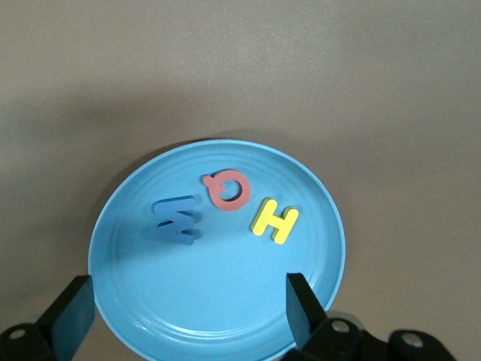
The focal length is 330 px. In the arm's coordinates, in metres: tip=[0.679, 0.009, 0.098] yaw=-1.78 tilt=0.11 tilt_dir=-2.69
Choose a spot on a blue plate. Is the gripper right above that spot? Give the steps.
Blue plate: at (144, 311)
Where the gripper would land: (188, 212)
Error right in the image ≈ -0.039 m
Error up in the image ≈ -0.083 m
Image right, in the arm's axes = (cos(yaw), sin(yaw)) = (cos(-1.78), sin(-1.78)) = (-0.208, -0.978)
Image up, in the arm's axes = (-sin(yaw), cos(yaw)) = (0.978, -0.208)
Move = error right × image right + error up × image up = -0.039 × (-0.208, -0.978) + (-0.083) × (0.978, -0.208) = (-0.073, 0.055) m
New position = tip + move = (0.679, 0.009) + (-0.073, 0.055) = (0.606, 0.064) m
Distance to move = √((-0.073)² + 0.055²) = 0.091 m
Lined up (within 0.02 m)? 0.091 ≥ 0.02, so no
